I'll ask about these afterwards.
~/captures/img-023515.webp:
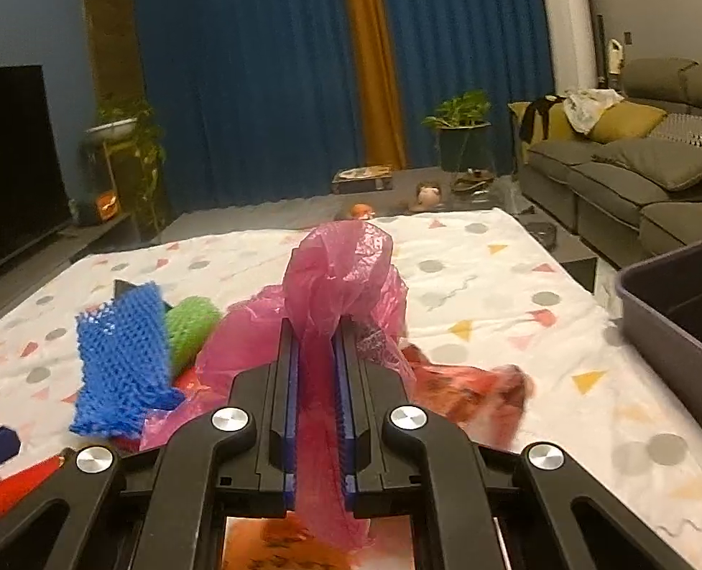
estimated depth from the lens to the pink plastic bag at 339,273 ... 0.1 m.
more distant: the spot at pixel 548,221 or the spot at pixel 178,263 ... The spot at pixel 548,221.
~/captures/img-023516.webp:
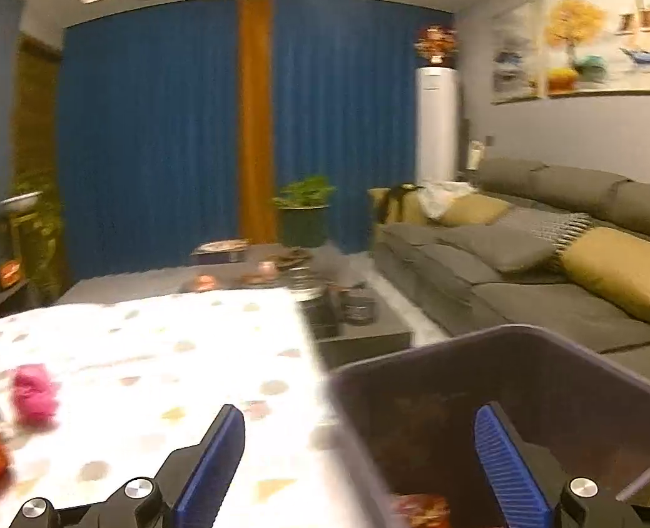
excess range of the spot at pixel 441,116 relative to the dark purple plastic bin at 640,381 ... 2.8 m.
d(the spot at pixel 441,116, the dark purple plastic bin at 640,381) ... 3.2 m.
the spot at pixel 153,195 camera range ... 3.1 m.
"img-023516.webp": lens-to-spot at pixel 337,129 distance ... 3.2 m.
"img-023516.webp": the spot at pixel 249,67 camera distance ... 3.0 m.
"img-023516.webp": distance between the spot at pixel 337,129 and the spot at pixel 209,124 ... 1.1 m.
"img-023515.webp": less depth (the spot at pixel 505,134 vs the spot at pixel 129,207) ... The spot at pixel 129,207.
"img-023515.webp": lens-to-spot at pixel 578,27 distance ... 2.5 m.
